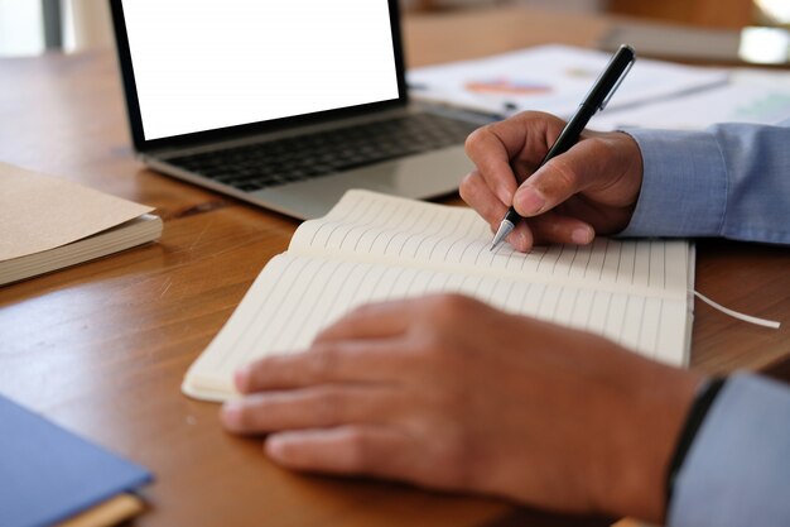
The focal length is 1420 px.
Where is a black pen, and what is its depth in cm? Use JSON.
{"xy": [578, 121], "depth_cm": 80.1}
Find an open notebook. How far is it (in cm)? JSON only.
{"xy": [447, 263], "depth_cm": 73.3}
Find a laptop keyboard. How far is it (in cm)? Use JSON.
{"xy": [324, 152], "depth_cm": 92.4}
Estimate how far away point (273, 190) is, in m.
0.85
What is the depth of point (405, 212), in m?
0.81
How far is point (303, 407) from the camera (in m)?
0.59
